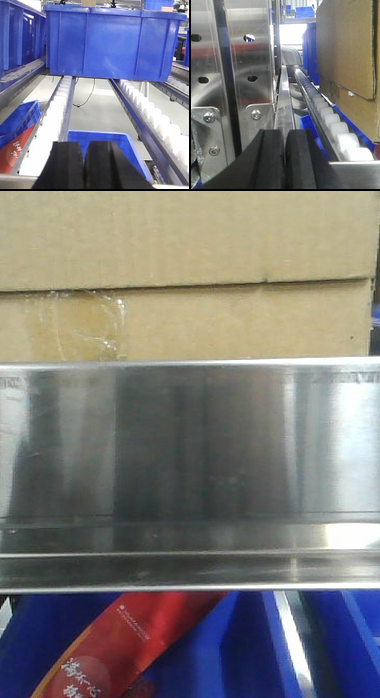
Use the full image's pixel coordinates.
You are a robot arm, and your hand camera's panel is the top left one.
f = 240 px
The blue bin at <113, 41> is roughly 7.2 inches across.
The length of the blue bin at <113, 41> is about 13.2 inches.
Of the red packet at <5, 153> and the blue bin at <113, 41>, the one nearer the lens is the blue bin.
